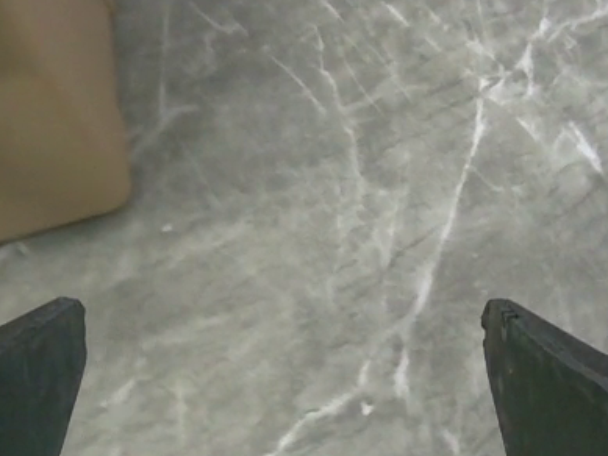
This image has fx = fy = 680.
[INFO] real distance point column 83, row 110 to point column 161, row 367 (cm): 12
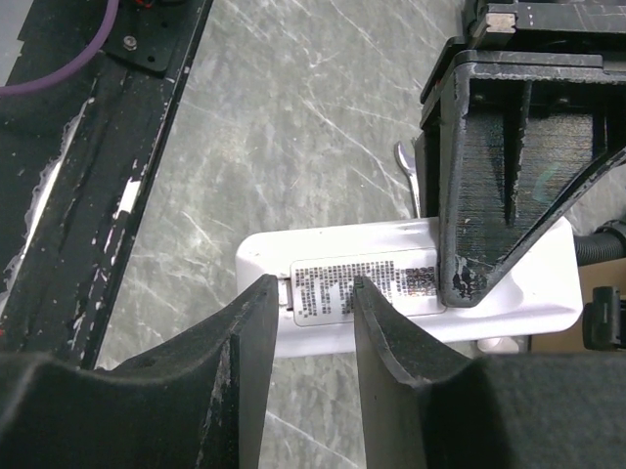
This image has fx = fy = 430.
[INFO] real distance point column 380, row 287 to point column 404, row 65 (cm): 45
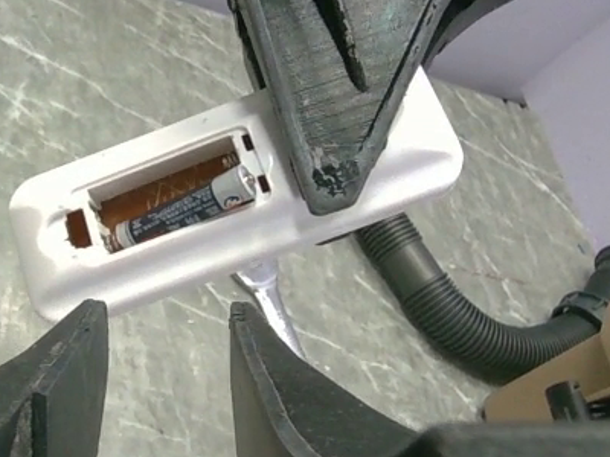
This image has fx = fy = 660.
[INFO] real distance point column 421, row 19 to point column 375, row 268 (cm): 46
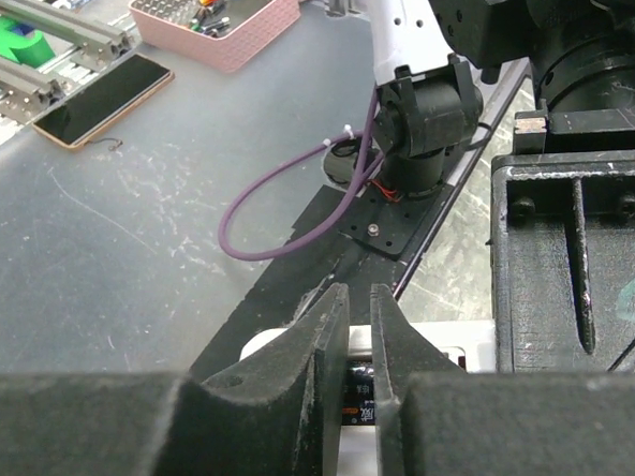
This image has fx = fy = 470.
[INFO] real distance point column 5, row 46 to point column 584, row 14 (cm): 79
